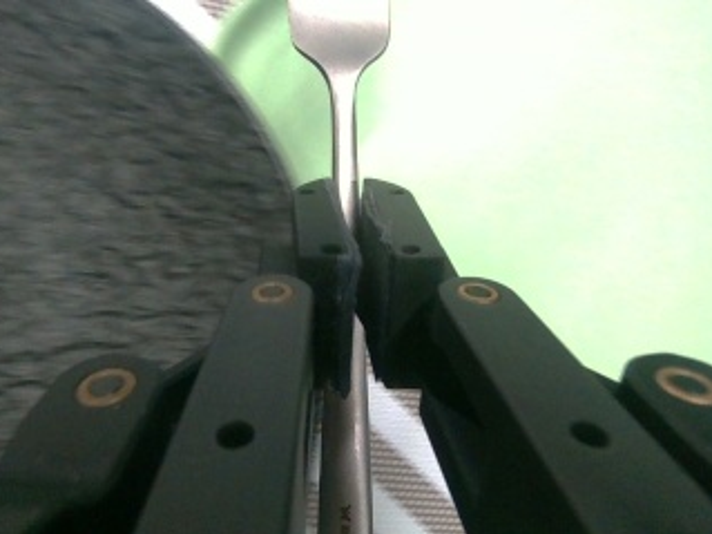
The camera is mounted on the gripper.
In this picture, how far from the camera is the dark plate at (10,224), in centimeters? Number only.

11.9

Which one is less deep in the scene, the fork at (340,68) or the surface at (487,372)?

surface at (487,372)

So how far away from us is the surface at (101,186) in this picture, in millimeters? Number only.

123

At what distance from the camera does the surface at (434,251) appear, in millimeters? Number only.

86

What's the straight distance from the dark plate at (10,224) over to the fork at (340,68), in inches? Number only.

3.8

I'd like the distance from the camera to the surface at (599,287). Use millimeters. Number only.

174

